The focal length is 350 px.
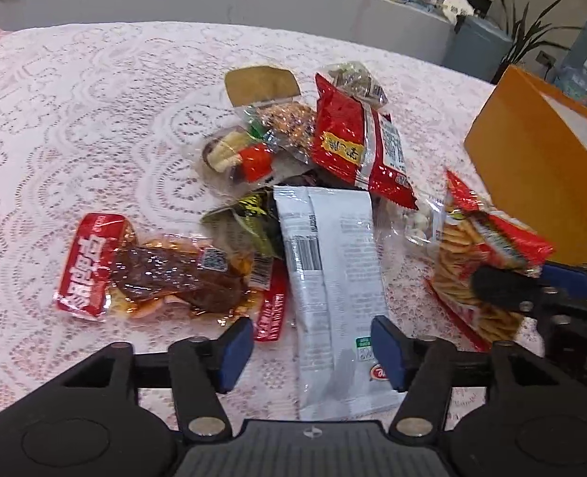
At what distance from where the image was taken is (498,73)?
150.1cm

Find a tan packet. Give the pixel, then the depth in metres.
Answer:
(261,85), 0.264 metres

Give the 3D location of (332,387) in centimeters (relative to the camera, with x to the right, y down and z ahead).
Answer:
(2.0, 8.1, 17.9)

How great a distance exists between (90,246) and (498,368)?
0.212m

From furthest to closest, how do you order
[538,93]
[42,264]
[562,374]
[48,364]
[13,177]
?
[538,93] > [13,177] > [42,264] > [48,364] > [562,374]

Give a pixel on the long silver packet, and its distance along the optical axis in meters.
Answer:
(334, 284), 0.200 meters

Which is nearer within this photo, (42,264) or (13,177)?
(42,264)

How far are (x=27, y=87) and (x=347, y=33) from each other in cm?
138.0

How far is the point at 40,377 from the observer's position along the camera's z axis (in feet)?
0.480

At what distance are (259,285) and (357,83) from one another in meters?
0.244

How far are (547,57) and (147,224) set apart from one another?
8.032 ft

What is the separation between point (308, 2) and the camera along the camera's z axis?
1213 millimetres

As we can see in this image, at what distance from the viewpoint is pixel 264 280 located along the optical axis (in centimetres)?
21.1

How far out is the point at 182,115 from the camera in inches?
11.48

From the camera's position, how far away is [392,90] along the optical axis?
0.410m

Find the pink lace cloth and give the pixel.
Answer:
[50,123]

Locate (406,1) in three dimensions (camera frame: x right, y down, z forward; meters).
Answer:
(0.482, -1.049, 1.243)

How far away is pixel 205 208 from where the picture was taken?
23.7cm

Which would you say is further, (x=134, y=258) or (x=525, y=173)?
(x=525, y=173)

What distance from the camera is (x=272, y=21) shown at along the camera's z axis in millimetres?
1278

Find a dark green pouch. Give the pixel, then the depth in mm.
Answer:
(249, 222), 196 mm

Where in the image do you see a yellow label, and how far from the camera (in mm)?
(342, 148), 232 mm

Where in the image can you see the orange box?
(542, 175)
